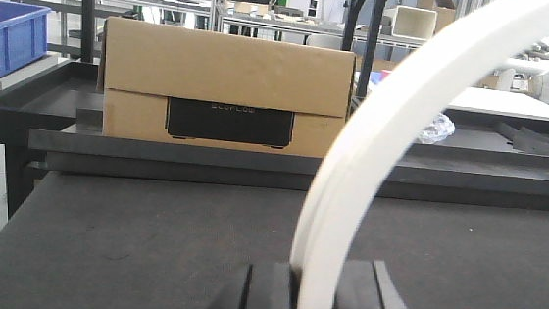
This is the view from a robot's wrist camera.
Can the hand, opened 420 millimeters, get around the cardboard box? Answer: Yes.
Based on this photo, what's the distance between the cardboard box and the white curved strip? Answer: Just about 838 millimeters.
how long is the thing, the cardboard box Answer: It measures roughly 452 millimeters.
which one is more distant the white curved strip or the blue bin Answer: That's the blue bin.
